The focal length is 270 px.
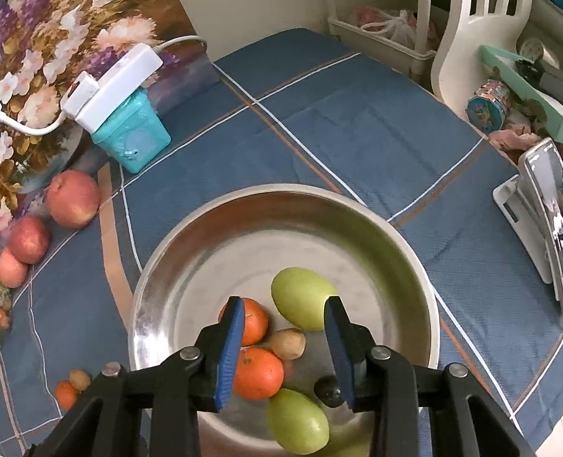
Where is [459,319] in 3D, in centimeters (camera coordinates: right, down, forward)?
(13.5, 6.8, 15.9)

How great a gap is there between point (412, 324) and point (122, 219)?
11.53 inches

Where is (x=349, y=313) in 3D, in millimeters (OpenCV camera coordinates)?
(49, 61, 180)

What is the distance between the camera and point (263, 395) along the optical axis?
0.142 m

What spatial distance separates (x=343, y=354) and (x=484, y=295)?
16.5cm

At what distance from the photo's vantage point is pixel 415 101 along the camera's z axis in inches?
10.02

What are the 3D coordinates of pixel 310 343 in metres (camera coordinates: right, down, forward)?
(0.021, 0.083, 0.177)

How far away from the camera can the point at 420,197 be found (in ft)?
0.678

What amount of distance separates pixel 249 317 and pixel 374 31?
1.436 feet

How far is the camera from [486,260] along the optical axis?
17.2cm

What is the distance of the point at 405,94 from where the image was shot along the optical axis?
261 millimetres

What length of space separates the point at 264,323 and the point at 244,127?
21.0 cm

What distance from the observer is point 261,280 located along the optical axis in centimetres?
20.5

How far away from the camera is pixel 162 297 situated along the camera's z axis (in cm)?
19.7

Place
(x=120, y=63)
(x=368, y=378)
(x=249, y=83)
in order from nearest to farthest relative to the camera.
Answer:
(x=368, y=378) → (x=120, y=63) → (x=249, y=83)

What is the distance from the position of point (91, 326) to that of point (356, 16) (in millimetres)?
597

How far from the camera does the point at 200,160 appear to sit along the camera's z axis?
0.269 metres

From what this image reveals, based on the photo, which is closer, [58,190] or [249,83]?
[58,190]

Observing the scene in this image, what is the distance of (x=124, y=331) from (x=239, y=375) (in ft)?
0.442

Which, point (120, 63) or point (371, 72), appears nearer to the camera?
point (120, 63)

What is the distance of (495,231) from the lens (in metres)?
0.179

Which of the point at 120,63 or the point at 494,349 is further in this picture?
the point at 120,63

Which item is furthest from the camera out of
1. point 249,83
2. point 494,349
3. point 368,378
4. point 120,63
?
point 249,83
